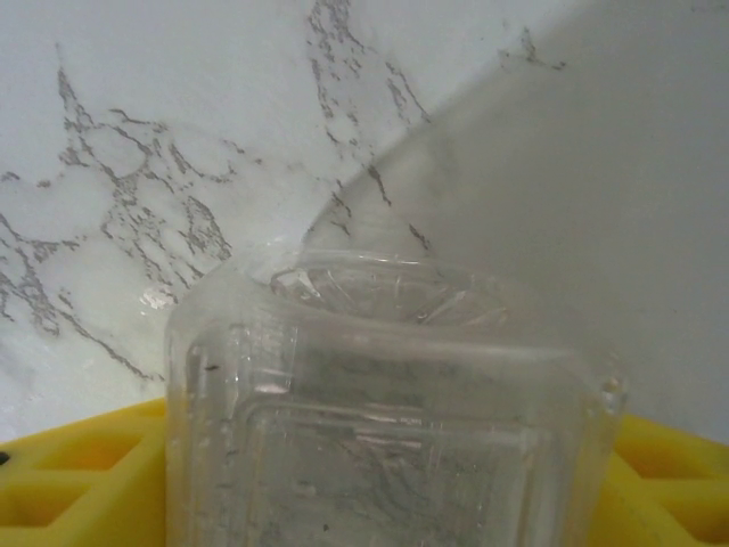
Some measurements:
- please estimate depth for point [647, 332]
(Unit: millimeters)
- Approximately 107 millimeters.
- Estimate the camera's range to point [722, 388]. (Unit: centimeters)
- Roughly 11 centimeters.
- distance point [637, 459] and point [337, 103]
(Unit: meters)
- Roughly 0.08 meters in a straight line.
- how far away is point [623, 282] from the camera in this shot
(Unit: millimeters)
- Close to 104 millimeters.
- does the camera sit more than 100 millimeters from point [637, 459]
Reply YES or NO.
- NO
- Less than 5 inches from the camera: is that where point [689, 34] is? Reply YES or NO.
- YES
